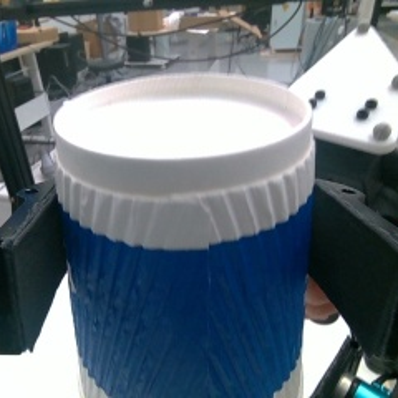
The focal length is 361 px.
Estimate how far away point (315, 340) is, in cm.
44.7
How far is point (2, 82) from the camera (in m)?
1.185
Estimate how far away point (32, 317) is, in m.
0.076
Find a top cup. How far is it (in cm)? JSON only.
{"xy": [183, 241], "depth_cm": 6.7}
